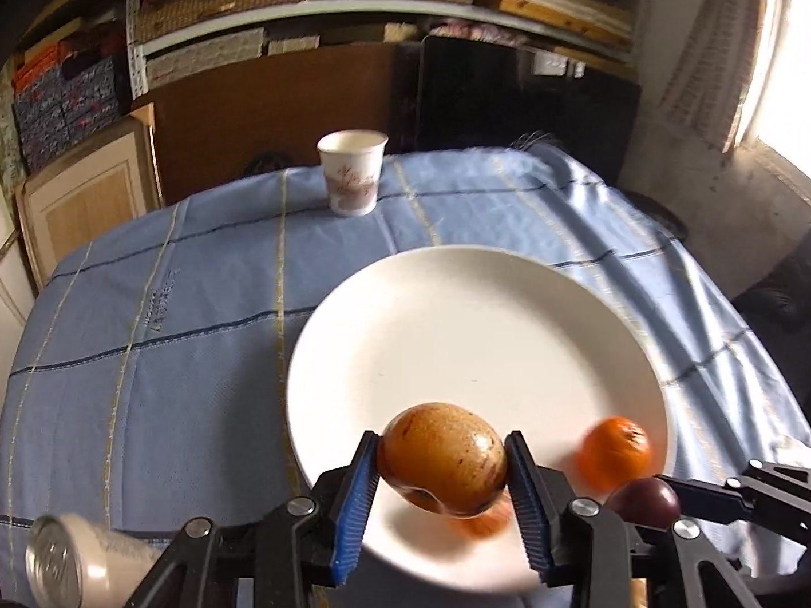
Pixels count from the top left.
Query: Any idea which is longer in real life, the brown fruit located at [441, 456] or the paper cup?
[a] the brown fruit
[b] the paper cup
Result: b
Query: Is the brown fruit located at [441, 456] a place that the paper cup reaches by moving closer to the camera or farther from the camera?
[a] closer
[b] farther
Result: a
Query: To get to the plate located at [489, 332] in this view, which way must the paper cup slide, left or right?
[a] left
[b] right
Result: b
Query: From where the camera sits, is the brown fruit located at [441, 456] closer or farther than the plate located at [489, 332]?
[a] closer
[b] farther
Result: a
Query: Relative to the plate located at [489, 332], is the paper cup up or down in the image?
[a] up
[b] down
Result: a
